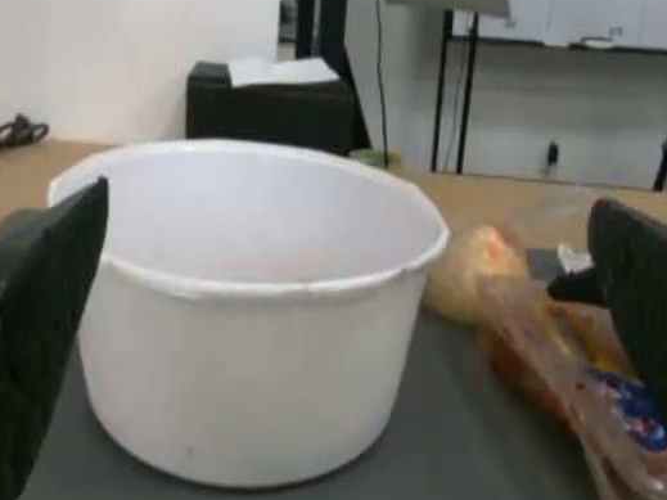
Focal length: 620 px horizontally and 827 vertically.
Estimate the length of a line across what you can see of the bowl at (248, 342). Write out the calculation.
Real size ~ 21.0 cm
Edges: (248, 143), (248, 487)
Size in the image = 487 - 143 = 344 px
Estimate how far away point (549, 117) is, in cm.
295.1
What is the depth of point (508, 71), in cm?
289.4
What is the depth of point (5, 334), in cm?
8.6
